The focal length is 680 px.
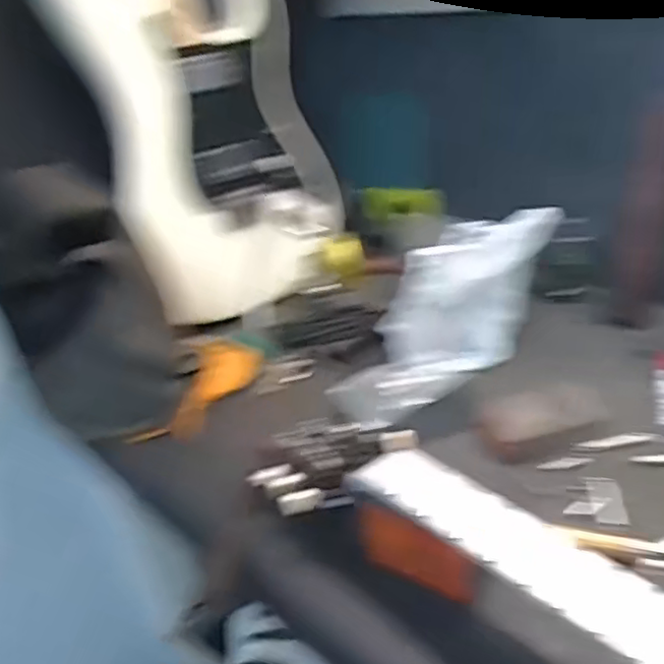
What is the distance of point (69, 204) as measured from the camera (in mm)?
842

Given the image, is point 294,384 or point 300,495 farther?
point 294,384

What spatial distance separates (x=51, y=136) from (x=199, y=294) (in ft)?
0.752

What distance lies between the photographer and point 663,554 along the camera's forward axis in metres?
0.481

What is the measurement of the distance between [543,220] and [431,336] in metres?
0.174

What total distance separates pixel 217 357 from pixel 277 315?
166 mm

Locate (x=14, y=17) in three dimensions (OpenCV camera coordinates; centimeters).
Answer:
(-31.9, -31.4, 77.3)

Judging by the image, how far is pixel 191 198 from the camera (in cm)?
87.0

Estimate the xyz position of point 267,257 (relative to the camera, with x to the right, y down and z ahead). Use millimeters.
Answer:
(-86, -98, 968)

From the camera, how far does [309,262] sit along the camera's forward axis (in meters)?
0.952

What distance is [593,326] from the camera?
0.838m

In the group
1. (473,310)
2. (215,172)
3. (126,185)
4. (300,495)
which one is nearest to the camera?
(300,495)

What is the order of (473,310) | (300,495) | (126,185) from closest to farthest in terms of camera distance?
(300,495)
(473,310)
(126,185)

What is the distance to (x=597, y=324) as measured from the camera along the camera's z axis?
0.838 m

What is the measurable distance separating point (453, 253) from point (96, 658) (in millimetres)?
915

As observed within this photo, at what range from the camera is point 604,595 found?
383 millimetres

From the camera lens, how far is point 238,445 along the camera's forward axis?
0.764m

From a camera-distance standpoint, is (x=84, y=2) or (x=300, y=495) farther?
(x=84, y=2)

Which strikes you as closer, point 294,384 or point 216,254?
point 294,384

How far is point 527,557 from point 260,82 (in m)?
0.738

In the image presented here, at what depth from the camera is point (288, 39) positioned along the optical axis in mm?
943

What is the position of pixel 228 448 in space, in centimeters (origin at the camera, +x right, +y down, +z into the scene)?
(-11.5, 13.2, 76.3)

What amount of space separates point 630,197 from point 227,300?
20.23 inches
